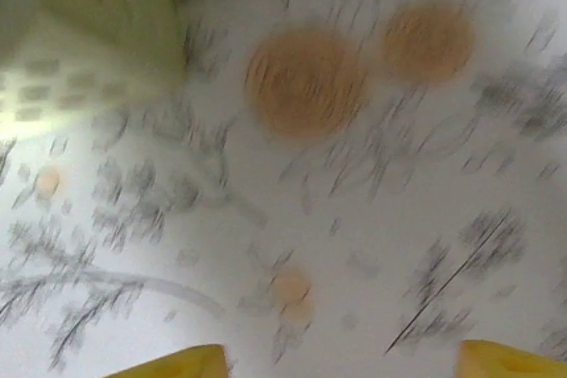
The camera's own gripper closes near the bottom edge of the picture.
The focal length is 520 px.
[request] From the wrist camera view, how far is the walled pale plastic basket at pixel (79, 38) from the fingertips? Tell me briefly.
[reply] approx 8.5 centimeters
